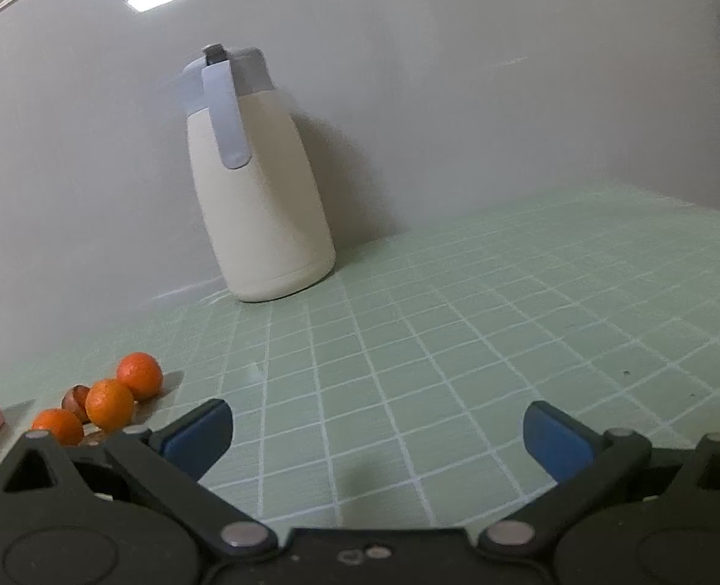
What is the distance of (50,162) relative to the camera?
50.2cm

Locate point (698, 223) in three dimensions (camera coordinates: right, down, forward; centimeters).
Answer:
(33.8, -7.1, 35.5)

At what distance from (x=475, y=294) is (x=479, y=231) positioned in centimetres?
17.9

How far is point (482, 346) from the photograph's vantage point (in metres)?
0.277

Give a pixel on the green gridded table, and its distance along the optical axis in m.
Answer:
(542, 311), 0.294 m

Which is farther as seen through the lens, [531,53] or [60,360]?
[531,53]

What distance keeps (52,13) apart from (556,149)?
2.489 feet

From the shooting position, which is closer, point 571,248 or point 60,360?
point 571,248

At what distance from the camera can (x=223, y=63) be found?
0.364 meters

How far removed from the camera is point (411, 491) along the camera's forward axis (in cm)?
18.0

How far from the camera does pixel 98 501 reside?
58 mm

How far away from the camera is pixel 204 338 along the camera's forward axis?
41.6cm

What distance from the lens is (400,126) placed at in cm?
54.8

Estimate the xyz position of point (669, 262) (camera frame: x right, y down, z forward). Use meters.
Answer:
(0.248, -0.025, 0.301)

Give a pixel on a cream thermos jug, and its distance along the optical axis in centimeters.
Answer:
(257, 177), 41.9 centimeters

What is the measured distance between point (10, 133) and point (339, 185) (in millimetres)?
500

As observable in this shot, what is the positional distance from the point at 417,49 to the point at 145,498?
0.581m

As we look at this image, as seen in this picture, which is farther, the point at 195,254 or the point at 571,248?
the point at 195,254

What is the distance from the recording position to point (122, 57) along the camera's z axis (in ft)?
1.560
